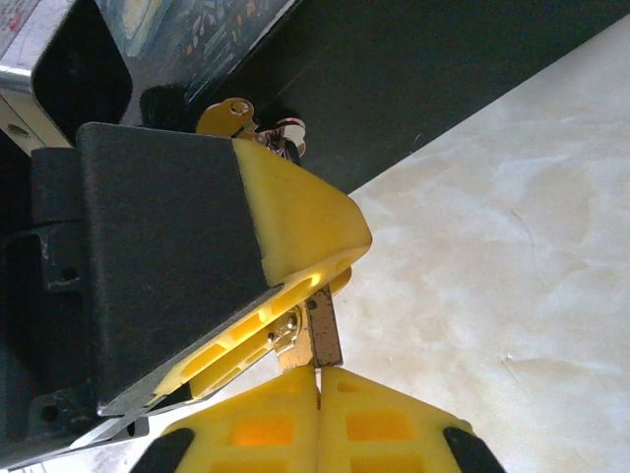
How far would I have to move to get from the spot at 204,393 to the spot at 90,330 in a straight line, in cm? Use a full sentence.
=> The spot at 204,393 and the spot at 90,330 are 5.1 centimetres apart.
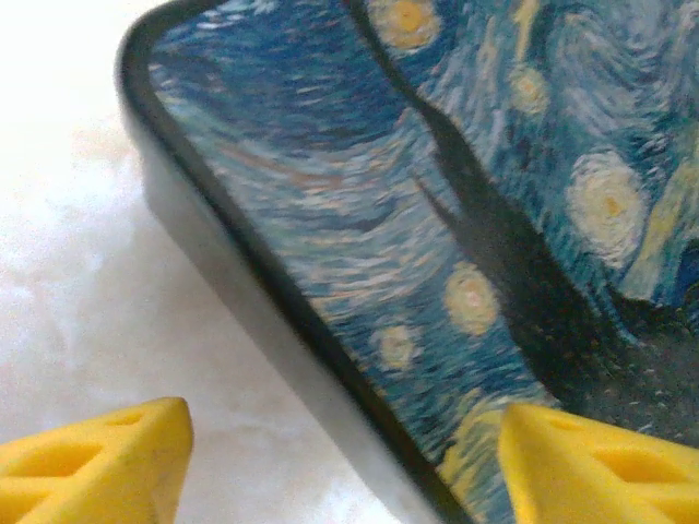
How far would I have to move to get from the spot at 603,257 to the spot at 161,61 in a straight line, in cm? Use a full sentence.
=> The spot at 603,257 and the spot at 161,61 are 11.1 centimetres apart.
